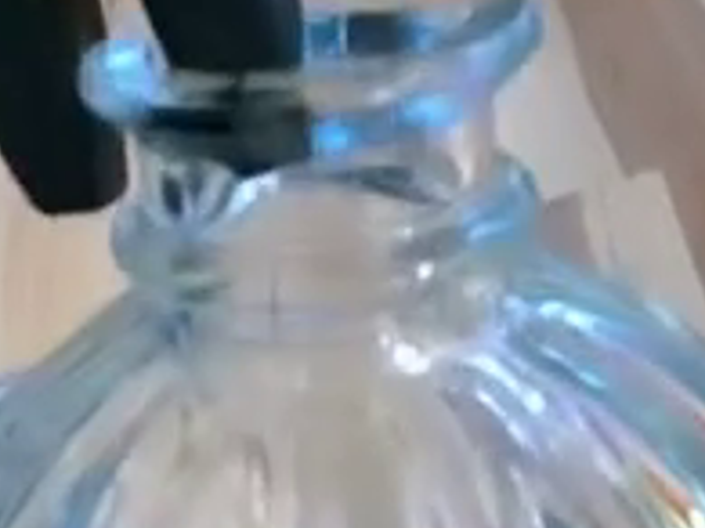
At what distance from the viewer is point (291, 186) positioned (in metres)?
0.077

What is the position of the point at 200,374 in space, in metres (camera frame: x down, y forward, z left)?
(0.008, 0.082, 0.011)

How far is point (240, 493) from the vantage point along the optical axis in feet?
0.257

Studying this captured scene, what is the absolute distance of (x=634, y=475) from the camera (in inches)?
3.24

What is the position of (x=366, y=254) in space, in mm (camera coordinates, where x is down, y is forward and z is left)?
(-1, 80, -1)

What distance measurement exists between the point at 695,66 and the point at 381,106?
31.3 cm

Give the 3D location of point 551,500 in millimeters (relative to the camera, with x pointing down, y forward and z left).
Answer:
(16, 79, -13)

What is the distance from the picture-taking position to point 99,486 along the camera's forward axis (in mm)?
81

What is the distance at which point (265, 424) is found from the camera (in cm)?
7.9

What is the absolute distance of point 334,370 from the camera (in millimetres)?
80

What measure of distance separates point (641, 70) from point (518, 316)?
0.305 m

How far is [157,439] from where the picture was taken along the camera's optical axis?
81mm

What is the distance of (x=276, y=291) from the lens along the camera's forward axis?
0.080 m

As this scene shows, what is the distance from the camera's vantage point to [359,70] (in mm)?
76
